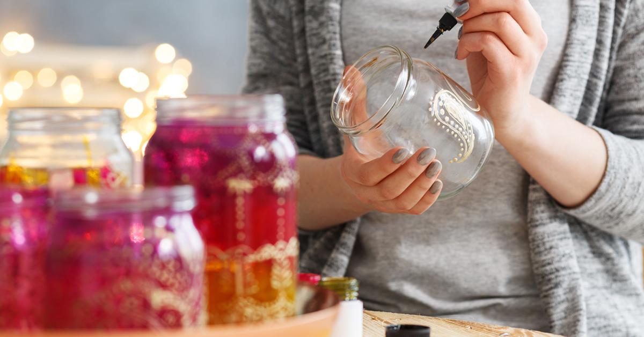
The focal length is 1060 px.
If I'm looking through this camera, how far away is the clear glass jar at [234, 198]?
0.667 m
Point [11, 205] and the clear glass jar at [234, 198]: distance?
0.135 m
How far back from the lens is point [284, 265]?
0.682 m
Guess how far point [260, 248] is from the lens.
0.672 m
